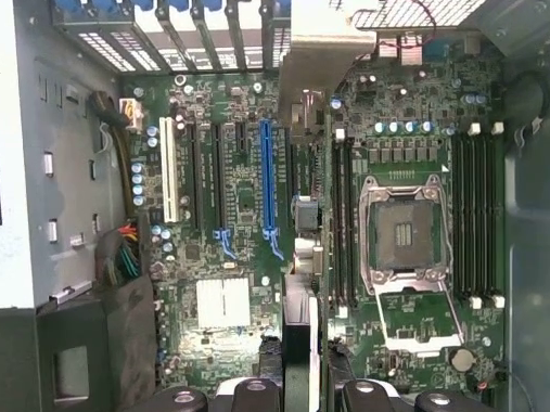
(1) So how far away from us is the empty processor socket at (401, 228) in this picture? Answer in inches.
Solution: About 14.5 inches.
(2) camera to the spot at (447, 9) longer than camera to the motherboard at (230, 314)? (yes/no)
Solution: no
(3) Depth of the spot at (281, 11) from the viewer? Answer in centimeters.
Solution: Estimated at 25.6 centimeters.
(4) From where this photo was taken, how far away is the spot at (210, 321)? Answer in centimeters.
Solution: Maybe 36.3 centimeters.
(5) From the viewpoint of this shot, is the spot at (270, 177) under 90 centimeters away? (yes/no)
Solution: yes
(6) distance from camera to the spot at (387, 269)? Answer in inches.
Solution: It's about 14.4 inches away.
